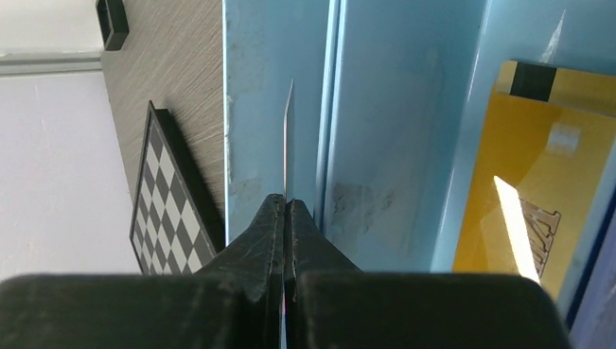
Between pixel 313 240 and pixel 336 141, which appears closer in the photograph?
pixel 313 240

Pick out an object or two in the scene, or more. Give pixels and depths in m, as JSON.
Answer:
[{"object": "blue tray", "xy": [288, 38], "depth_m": 0.186}, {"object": "thin card", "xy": [285, 158], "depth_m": 0.204}]

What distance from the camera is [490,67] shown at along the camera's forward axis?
155 mm

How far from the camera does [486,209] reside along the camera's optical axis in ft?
0.530

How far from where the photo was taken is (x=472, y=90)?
163 millimetres

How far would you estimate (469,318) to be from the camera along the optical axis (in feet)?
0.107

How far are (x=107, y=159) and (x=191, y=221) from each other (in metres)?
0.430

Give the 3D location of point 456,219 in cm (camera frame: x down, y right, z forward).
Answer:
(2.0, 6.5, 18.1)

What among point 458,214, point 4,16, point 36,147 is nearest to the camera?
point 458,214

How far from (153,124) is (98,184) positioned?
1.188ft

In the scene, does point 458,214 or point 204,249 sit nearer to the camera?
point 458,214

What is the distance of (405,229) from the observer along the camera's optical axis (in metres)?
0.172

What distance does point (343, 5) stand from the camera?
0.373 feet

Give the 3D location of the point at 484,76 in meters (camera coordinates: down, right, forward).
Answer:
(-0.038, 0.068, 0.158)

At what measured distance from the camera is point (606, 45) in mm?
126

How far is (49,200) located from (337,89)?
72.4cm

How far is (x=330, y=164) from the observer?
0.436 feet
